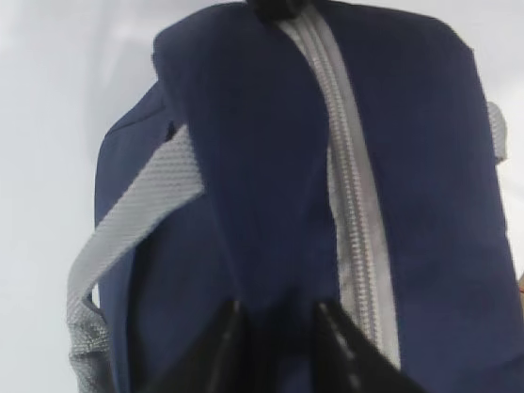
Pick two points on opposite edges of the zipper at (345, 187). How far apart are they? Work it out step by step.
Physical size ≈ 1.3 cm
Endpoints: (328, 191), (374, 181)
Size in the image = sqrt((374 - 328)^2 + (191 - 181)^2) = 47 px
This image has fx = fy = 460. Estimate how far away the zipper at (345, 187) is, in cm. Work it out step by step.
Distance = focal length * physical size / size in the image = 460 * 1.3 / 47 = 12.7 cm
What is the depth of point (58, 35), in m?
0.291
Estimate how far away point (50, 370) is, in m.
0.315
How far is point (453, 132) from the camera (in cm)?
13.9
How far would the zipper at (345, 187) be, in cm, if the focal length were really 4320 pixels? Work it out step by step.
Distance = focal length * physical size / size in the image = 4320 * 1.3 / 47 = 119.5 cm
